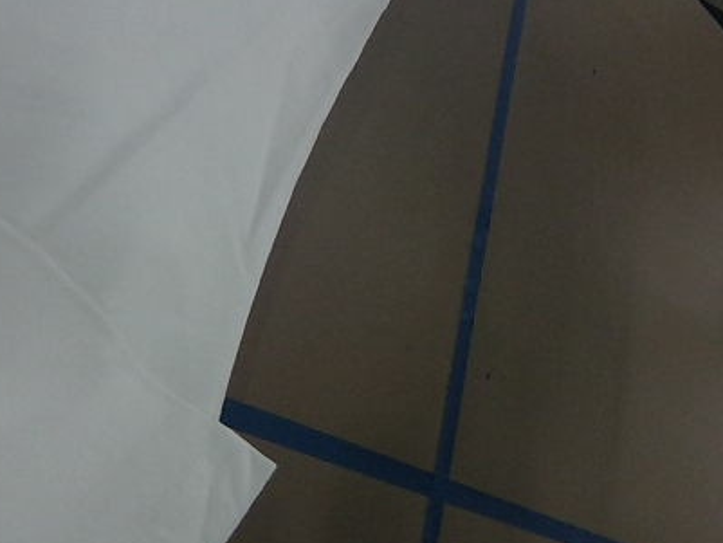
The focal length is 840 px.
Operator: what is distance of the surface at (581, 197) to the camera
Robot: 477 mm or so.
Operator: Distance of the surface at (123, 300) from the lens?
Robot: The camera is 264 mm from the surface at (123, 300).
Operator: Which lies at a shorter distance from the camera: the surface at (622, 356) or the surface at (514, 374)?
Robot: The surface at (514, 374) is closer to the camera.
